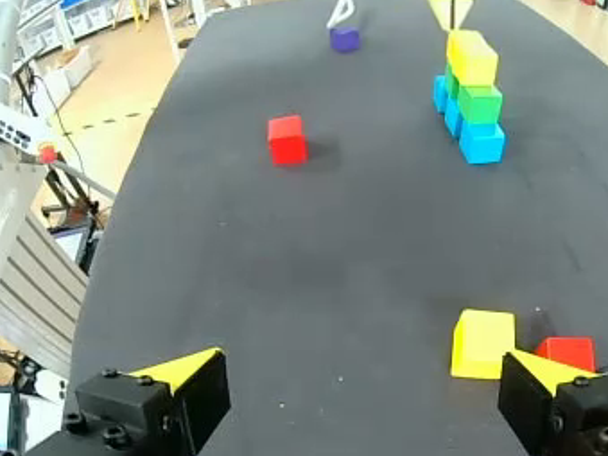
Report the depth value at the surface at (542, 130). Answer in centimeters. No need to be exact. Just the number.
=> 33
Which is at a greater distance from the camera, the surface at (590, 397) or the surface at (122, 124)?
=> surface at (122, 124)
The surface at (522, 304) or the surface at (135, 6): which one is nearer the camera?
=> surface at (522, 304)
Is the surface at (266, 350) or the surface at (486, 27) the nearer one?
=> surface at (266, 350)
Between the surface at (122, 124) and the surface at (486, 27), what's the distance? Answer in centimeters. No need to be exact. Just the number.
=> 202
